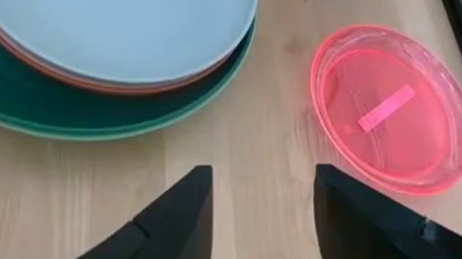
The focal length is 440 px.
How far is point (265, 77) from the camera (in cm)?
35.1
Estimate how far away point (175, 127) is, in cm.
30.9
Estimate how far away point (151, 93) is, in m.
0.27
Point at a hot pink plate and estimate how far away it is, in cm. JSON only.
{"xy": [390, 102], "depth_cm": 37.4}
